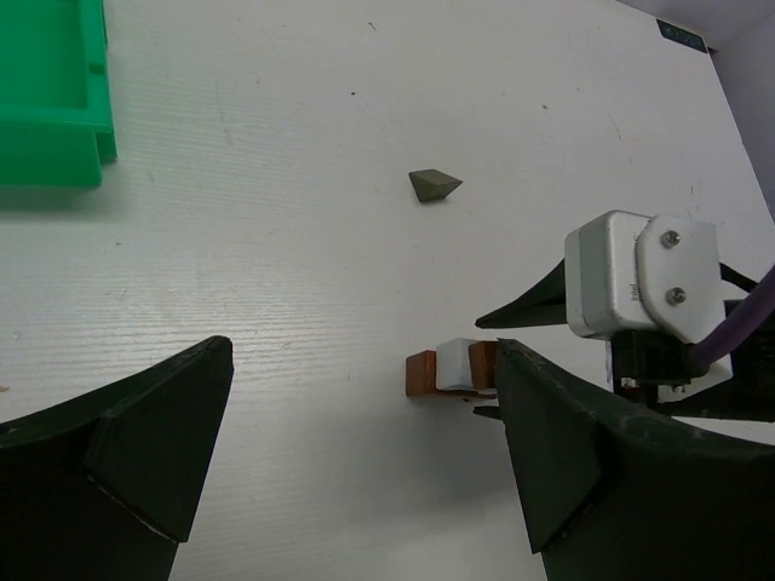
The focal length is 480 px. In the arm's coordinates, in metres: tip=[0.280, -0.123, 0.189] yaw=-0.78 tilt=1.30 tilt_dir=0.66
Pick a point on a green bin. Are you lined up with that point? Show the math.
Green bin: pixel (57, 139)
Going straight down, the gripper lands at: (249, 416)
Gap right in the image ≈ -0.127 m
Gap up in the image ≈ 0.128 m
Image right, in the arm's axes = (cos(yaw), sin(yaw)) = (cos(-0.78), sin(-0.78)) = (0.711, -0.703)
Image up, in the arm's axes = (-sin(yaw), cos(yaw)) = (0.703, 0.711)
Move = gap right × image right + gap up × image up = -0.127 × (0.711, -0.703) + 0.128 × (0.703, 0.711) = (0.000, 0.180) m
New position = tip + move = (0.280, -0.123) + (0.000, 0.180) = (0.280, 0.057) m
Distance to move = √(0.000² + 0.180²) = 0.180 m
Lined up (within 0.02 m)? 0.180 ≥ 0.02, so no
